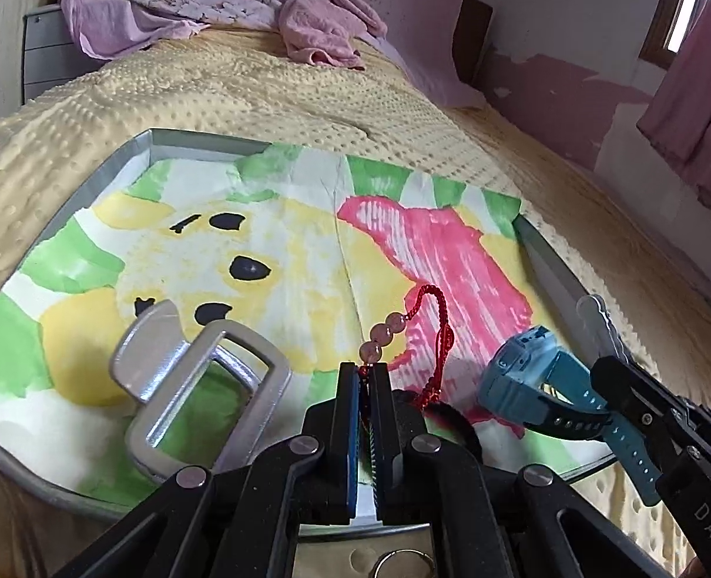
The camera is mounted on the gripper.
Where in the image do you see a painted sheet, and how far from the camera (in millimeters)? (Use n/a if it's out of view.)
(x=274, y=249), 214 millimeters
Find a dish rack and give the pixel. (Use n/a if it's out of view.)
n/a
